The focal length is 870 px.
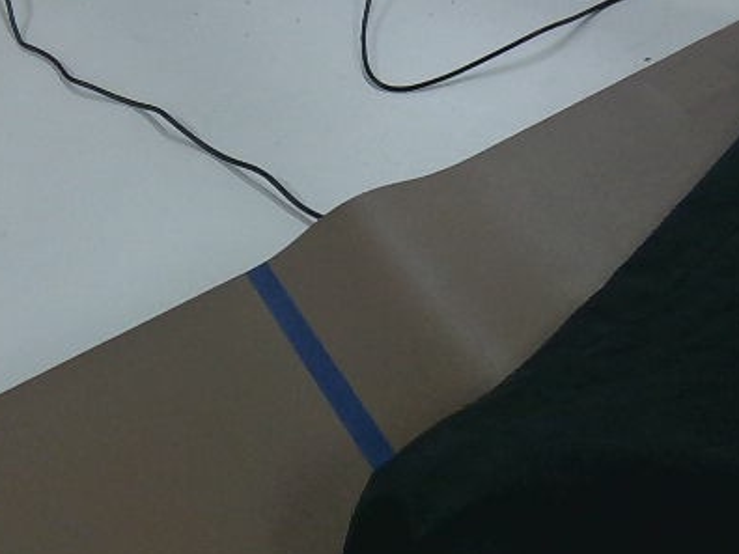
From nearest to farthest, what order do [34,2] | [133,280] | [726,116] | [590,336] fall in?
[590,336]
[726,116]
[133,280]
[34,2]

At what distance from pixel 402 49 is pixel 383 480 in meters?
0.39

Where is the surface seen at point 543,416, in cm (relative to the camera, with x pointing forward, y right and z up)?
(29.8, 6.0, -4.8)

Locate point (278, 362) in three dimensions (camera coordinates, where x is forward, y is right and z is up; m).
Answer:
(0.339, -0.035, -0.034)

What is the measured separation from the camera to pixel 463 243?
0.36m

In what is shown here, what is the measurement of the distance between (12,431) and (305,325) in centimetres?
12.0

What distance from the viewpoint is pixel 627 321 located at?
32.7 centimetres

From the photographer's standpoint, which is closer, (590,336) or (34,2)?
(590,336)

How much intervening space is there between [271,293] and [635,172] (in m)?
0.17

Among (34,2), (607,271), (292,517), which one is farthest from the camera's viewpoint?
(34,2)

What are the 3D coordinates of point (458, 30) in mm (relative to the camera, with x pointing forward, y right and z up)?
(614, 62, 171)

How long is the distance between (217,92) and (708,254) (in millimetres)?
370

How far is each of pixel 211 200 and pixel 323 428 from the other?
0.850ft

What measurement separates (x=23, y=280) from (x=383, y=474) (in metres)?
0.32

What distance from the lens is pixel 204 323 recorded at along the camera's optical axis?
353mm

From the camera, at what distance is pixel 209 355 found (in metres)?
0.34

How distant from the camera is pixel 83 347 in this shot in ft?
1.59

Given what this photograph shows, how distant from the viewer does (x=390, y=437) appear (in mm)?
314

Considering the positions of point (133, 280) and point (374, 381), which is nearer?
point (374, 381)

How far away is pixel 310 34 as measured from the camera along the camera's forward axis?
62.7cm

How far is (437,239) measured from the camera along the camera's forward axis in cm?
36.6

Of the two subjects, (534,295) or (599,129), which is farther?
(599,129)

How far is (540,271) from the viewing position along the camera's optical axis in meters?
0.35
